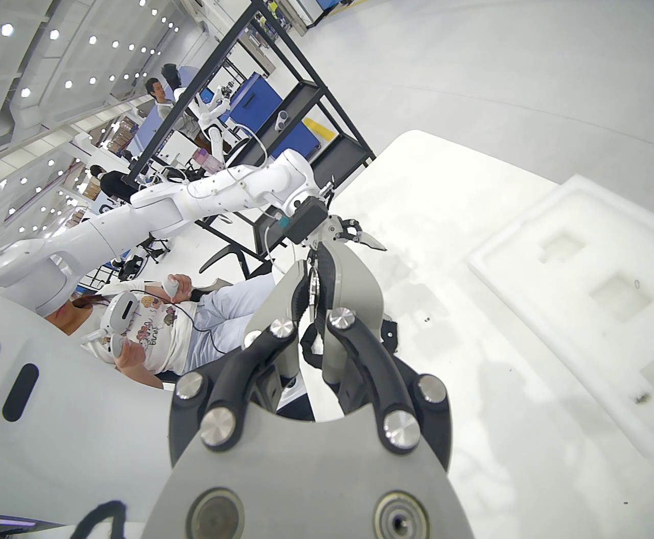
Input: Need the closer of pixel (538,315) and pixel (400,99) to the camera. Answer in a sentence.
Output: In this photo, of pixel (538,315) and pixel (400,99), the one closer to the camera is pixel (538,315).
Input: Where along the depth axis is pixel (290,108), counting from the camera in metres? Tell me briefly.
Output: Pixel (290,108) is at a depth of 1.070 meters.
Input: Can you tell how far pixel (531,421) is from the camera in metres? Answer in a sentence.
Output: In this image, the depth of pixel (531,421) is roughly 0.287 meters.
